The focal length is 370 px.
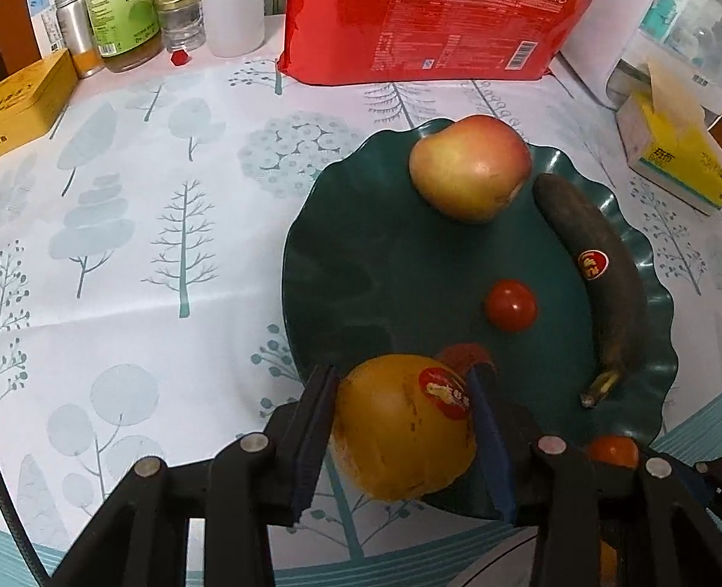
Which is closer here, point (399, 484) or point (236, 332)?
point (399, 484)

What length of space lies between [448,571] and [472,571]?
0.041ft

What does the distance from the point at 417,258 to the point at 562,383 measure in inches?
4.33

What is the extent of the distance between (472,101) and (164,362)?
314 millimetres

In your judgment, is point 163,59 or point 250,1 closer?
point 250,1

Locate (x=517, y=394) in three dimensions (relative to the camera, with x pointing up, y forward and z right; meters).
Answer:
(-0.054, 0.177, 0.081)

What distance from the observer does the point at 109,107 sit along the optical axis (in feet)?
0.840

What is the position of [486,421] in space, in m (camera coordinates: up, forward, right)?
(-0.035, 0.092, 0.033)

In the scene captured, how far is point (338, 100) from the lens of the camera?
0.272m

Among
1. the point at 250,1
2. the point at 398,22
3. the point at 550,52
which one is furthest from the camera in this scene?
the point at 550,52

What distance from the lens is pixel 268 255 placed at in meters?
0.205

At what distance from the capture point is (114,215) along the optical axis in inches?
8.15

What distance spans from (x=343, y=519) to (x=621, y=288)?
196mm

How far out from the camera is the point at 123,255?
0.642ft

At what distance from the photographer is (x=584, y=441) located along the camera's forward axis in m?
0.165

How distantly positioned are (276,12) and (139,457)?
475 millimetres

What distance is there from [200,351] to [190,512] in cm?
11.6

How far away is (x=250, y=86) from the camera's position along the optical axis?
0.895 ft

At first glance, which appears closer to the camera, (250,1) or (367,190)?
(367,190)

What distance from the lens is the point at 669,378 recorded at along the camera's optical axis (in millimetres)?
162

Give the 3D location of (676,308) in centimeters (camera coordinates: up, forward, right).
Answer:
(-1.5, 21.6, 25.0)

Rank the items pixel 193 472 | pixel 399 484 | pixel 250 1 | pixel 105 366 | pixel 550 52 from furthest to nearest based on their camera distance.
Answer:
pixel 550 52 → pixel 250 1 → pixel 105 366 → pixel 399 484 → pixel 193 472

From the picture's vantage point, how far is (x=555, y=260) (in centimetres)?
21.5
